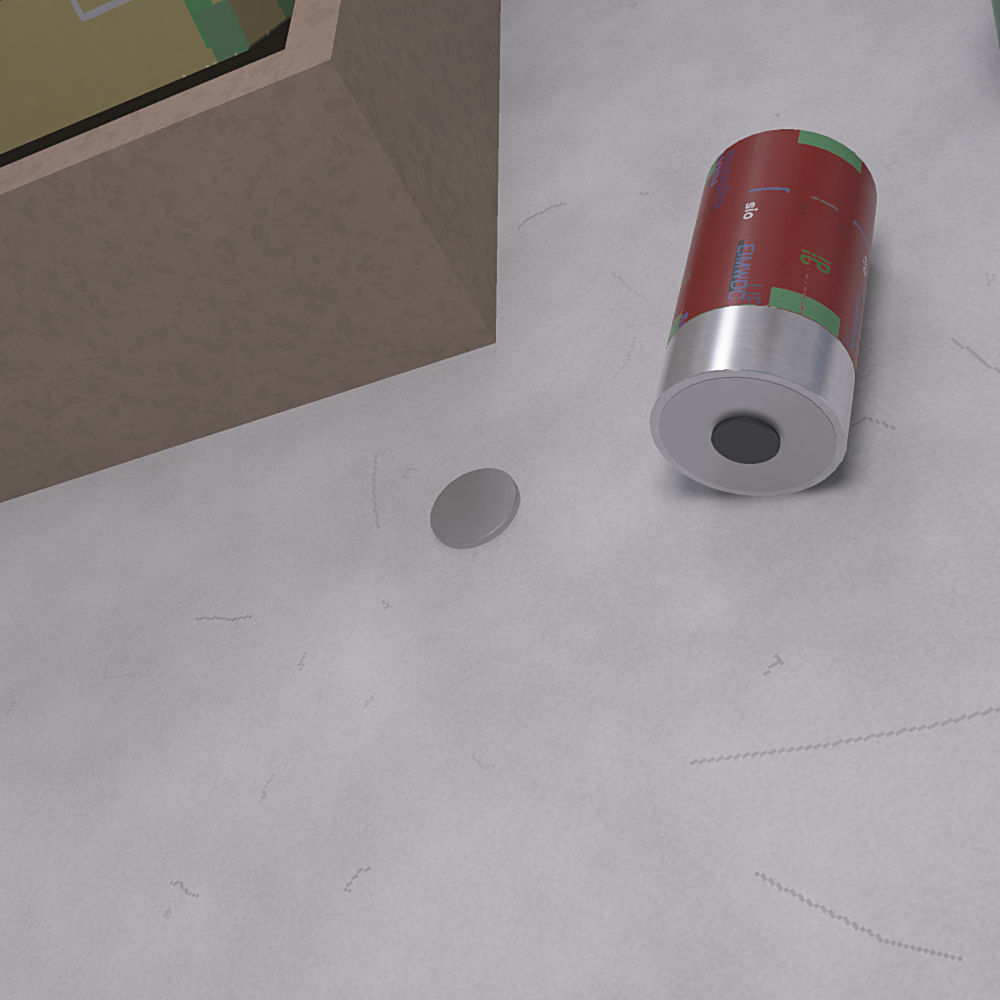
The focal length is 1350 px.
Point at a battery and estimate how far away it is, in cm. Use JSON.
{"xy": [769, 317], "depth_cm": 22.1}
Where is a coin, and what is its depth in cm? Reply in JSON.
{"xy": [475, 508], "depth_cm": 26.5}
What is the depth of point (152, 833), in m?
0.249
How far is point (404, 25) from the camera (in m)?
0.297
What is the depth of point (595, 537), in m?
0.250
